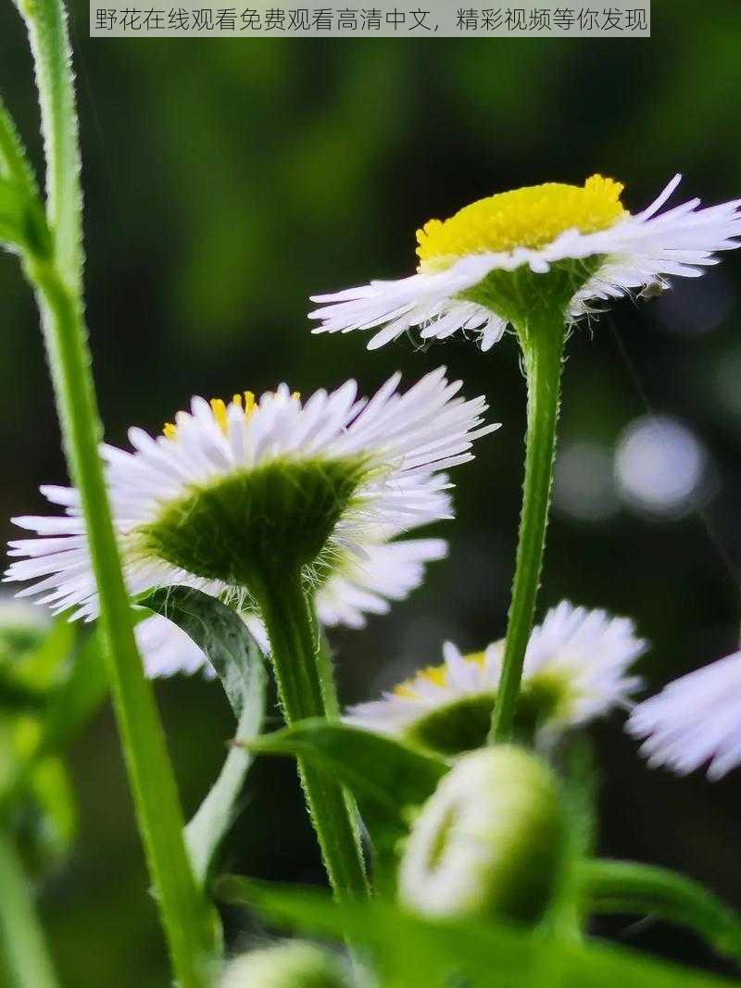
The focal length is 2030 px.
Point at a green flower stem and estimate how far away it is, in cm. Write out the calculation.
Pixel: (533, 503)
Edges: (507, 740), (558, 307)
Size in pixels = sqrt((558 - 507)^2 + (740 - 307)^2) = 436 px
Physical size ≈ 1.5 cm
Depth = focal length * physical size / size in pixels = 2030 * 1.5 / 436 = 7.0 cm
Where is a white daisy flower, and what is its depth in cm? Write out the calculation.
Pixel: (266, 503)
Edges: (5, 578), (495, 428)
Size in pixels = sqrt((495 - 5)^2 + (578 - 428)^2) = 512 px
Physical size ≈ 1.9 cm
Depth = focal length * physical size / size in pixels = 2030 * 1.9 / 512 = 7.5 cm
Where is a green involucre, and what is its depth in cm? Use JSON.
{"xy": [256, 519], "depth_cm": 7.5}
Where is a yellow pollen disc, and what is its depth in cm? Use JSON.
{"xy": [520, 220], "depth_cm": 8.6}
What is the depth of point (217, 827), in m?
0.06
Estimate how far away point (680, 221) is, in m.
0.08
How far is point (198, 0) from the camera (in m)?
0.10
